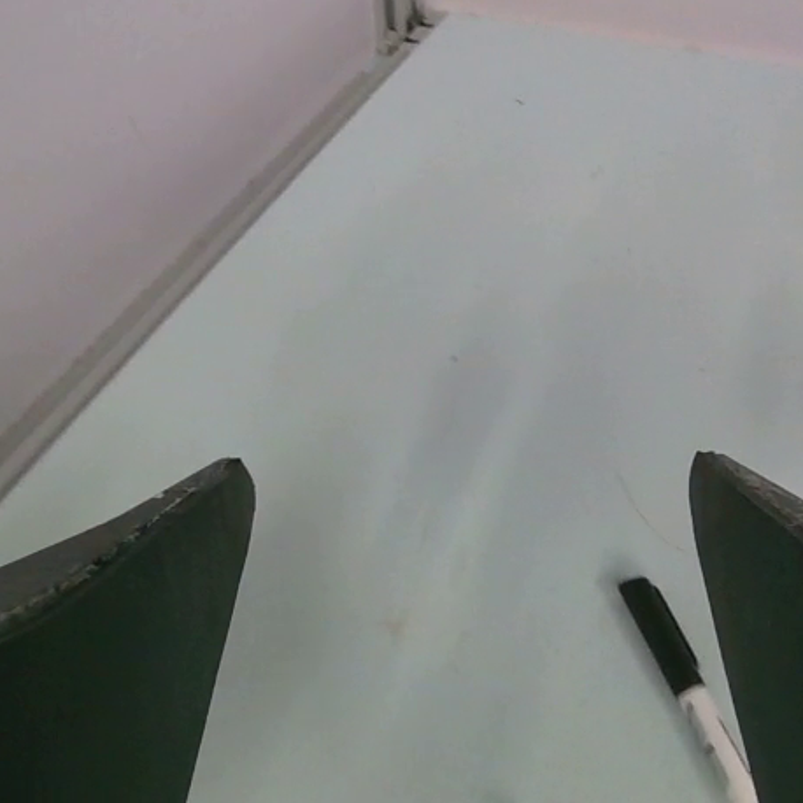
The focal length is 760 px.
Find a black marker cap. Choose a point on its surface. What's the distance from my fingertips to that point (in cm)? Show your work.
Where the fingertips would meet: pixel (470, 479), depth ≈ 14.9 cm
Black marker cap: pixel (656, 623), depth ≈ 25.8 cm
Ahead = object depth - fingertip depth = 25.8 - 14.9 = 10.9 cm
Right of the fingertips ≈ 6.3 cm
Down from the fingertips ≈ 6.4 cm
Straight-line distance = sqrt(ahead^2 + right^2 + down^2) = sqrt(10.9^2 + 6.3^2 + 6.4^2) = 14.1 cm
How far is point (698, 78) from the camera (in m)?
0.507
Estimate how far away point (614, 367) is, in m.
0.338
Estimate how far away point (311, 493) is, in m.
0.299
